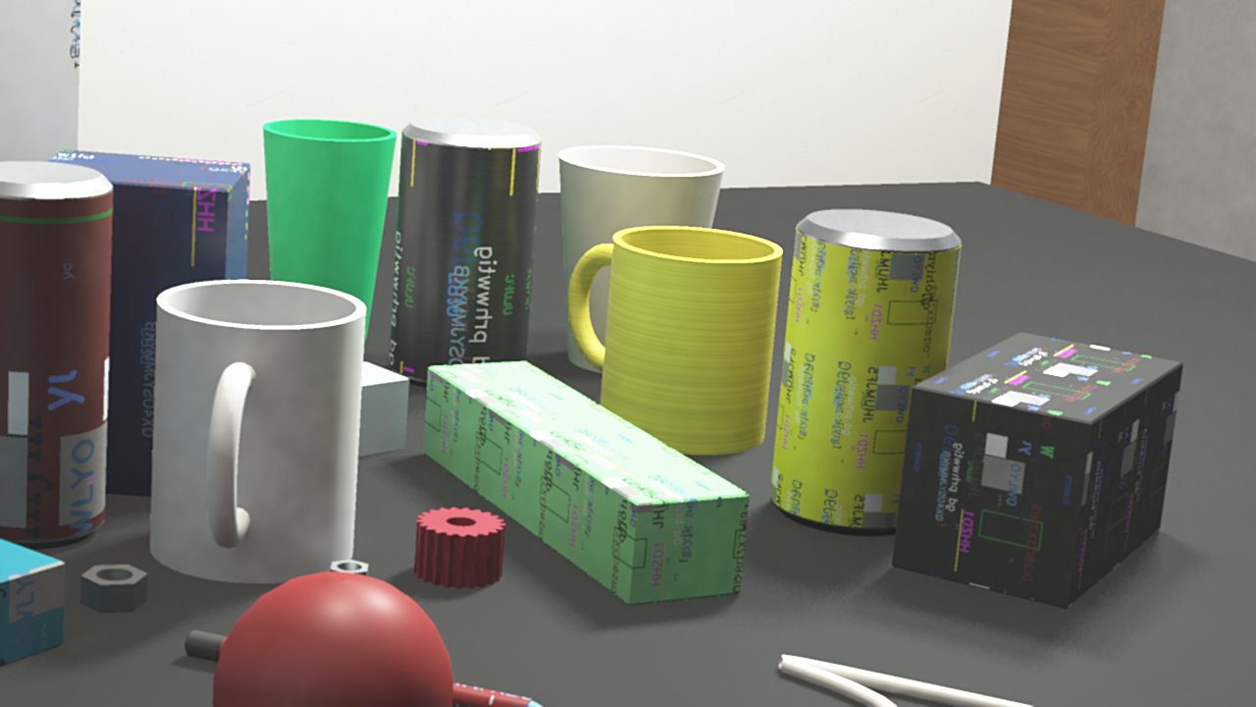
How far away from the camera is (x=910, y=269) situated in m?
0.897

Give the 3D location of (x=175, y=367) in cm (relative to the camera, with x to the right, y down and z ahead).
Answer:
(-15.9, 0.5, 81.0)

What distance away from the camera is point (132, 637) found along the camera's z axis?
760 millimetres

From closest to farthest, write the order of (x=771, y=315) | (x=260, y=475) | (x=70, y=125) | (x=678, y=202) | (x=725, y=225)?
(x=260, y=475) → (x=70, y=125) → (x=771, y=315) → (x=678, y=202) → (x=725, y=225)

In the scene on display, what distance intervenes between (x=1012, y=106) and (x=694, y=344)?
2769mm

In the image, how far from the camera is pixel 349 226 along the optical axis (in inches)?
44.69

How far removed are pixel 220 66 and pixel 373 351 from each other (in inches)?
15.58

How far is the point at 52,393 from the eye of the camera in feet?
2.684

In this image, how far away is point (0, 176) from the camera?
81.0 cm

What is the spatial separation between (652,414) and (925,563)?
0.178 metres

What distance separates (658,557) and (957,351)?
46.4 centimetres

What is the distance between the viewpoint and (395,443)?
3.246 feet

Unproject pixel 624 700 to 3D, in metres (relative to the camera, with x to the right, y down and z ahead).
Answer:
(-0.001, 0.111, 0.741)

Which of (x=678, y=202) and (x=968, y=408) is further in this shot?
(x=678, y=202)

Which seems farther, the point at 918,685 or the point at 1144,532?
the point at 1144,532

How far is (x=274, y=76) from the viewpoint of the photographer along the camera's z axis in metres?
1.498

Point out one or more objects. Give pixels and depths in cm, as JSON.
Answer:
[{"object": "box", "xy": [588, 482], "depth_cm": 85.0}]

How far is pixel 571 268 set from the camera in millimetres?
1143
